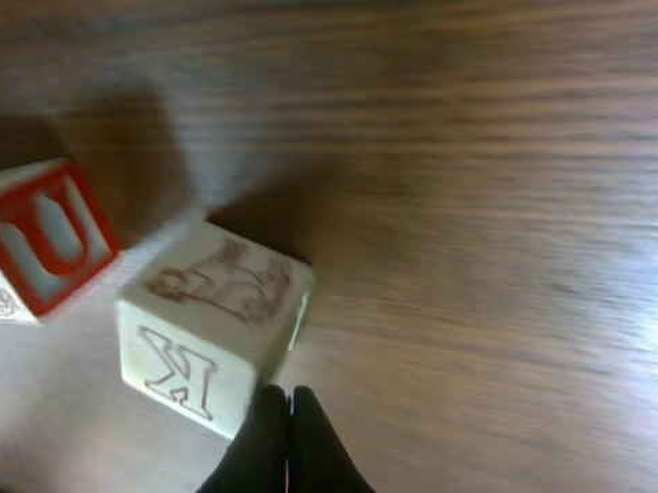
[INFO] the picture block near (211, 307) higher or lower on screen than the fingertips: higher
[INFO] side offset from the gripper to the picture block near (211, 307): 1.4cm left
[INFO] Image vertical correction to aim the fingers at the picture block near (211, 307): up
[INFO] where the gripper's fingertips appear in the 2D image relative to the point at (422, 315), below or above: below
